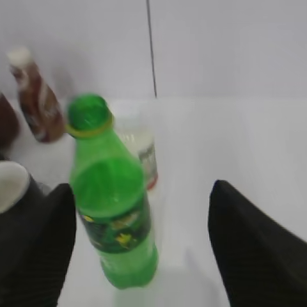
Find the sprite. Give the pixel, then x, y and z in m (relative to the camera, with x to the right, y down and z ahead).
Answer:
[111, 213], at (-0.024, 0.035, 0.182)

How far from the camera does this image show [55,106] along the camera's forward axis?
1.441ft

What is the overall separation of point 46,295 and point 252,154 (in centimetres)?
32.9

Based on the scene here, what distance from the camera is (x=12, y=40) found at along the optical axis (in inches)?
18.19

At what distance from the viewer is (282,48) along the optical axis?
1.416 ft

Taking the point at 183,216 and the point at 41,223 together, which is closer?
the point at 41,223

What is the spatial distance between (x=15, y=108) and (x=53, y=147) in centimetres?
14.6

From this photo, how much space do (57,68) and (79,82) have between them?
0.127ft

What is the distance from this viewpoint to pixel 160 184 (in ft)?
1.208

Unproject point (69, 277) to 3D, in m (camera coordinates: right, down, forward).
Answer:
(-0.080, 0.119, 0.304)

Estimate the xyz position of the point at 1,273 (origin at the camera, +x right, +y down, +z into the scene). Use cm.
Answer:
(-3.2, 2.5, 6.6)

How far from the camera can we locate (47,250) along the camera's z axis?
0.300 feet

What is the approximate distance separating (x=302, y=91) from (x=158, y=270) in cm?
32.1

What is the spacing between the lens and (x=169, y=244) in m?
0.318

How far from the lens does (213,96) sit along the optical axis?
47.3cm

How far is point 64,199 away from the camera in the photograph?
10.5 centimetres

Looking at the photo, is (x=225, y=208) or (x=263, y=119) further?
(x=263, y=119)

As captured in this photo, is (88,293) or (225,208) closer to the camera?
(225,208)
